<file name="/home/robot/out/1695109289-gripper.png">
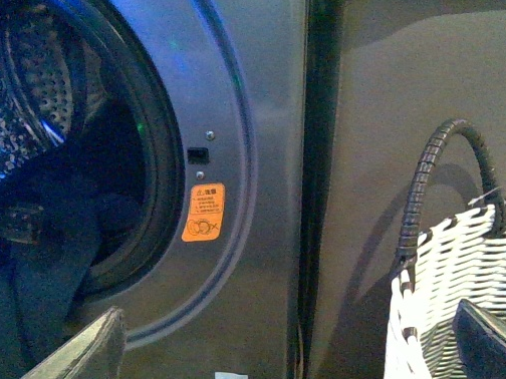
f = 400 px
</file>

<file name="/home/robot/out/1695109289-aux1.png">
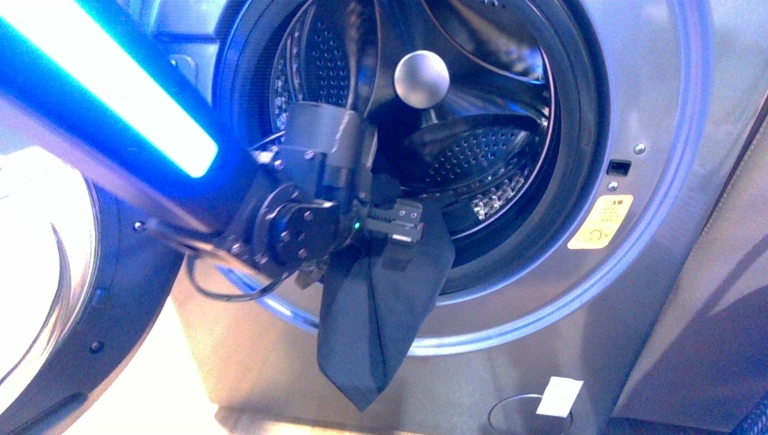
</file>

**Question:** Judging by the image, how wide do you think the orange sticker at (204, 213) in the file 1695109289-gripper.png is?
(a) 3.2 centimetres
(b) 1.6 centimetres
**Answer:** (a)

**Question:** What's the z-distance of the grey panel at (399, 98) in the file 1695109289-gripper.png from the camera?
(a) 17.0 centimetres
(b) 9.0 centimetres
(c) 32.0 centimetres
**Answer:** (c)

